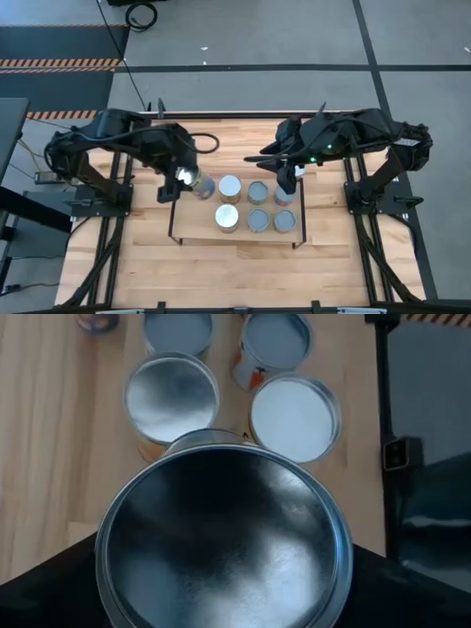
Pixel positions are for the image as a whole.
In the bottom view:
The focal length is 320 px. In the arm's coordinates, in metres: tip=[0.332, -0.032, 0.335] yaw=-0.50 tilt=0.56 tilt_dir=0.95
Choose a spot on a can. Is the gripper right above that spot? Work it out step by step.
Can: at (222, 553)
Where the gripper would land: (219, 546)
Error right in the image ≈ -0.004 m
Error up in the image ≈ -0.002 m
Image right, in the arm's axes = (cos(yaw), sin(yaw)) = (cos(-0.50), sin(-0.50)) = (0.878, -0.479)
Image up, in the arm's axes = (-sin(yaw), cos(yaw)) = (0.479, 0.878)
Move = error right * image right + error up * image up = -0.004 * (0.878, -0.479) + (-0.002) * (0.479, 0.878) = (-0.004, 0.000) m
New position = tip + move = (0.332, -0.032) + (-0.004, 0.000) = (0.328, -0.032) m
Distance to move = sqrt((-0.004)^2 + 0.000^2) = 0.004 m
Lined up (within 0.02 m)? 0.004 < 0.02, so yes
